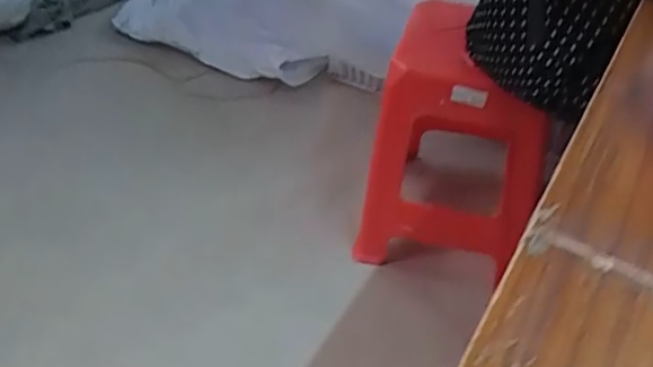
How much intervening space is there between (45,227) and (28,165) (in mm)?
164

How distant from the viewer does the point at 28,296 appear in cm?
158.3

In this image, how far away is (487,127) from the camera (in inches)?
42.91

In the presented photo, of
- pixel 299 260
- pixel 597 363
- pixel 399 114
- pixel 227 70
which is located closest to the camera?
pixel 597 363

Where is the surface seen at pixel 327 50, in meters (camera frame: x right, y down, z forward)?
(0.007, -0.372, 1.799)

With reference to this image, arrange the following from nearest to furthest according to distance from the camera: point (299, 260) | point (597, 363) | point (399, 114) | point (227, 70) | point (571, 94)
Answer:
point (597, 363), point (571, 94), point (399, 114), point (299, 260), point (227, 70)

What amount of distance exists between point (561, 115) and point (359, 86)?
714mm

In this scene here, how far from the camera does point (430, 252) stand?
1245mm

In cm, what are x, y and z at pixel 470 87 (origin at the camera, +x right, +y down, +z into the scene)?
(23.1, -15.3, 100.2)

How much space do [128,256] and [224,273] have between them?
0.274 metres

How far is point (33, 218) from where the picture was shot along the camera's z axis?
5.322 feet

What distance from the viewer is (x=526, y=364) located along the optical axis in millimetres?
418

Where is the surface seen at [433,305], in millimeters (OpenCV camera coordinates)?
(207, 234, 1214)

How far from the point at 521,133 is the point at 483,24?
7.60 inches

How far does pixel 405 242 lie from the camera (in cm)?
124.9

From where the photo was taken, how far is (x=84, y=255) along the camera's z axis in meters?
1.631

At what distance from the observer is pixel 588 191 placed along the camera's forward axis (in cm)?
52.9

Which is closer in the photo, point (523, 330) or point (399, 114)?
point (523, 330)

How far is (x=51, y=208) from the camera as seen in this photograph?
64.97 inches

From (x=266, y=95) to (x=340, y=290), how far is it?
0.620 m

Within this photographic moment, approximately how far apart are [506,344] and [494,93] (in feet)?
2.030

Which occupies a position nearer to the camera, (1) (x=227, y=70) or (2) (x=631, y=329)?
(2) (x=631, y=329)

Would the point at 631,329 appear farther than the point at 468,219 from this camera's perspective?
No
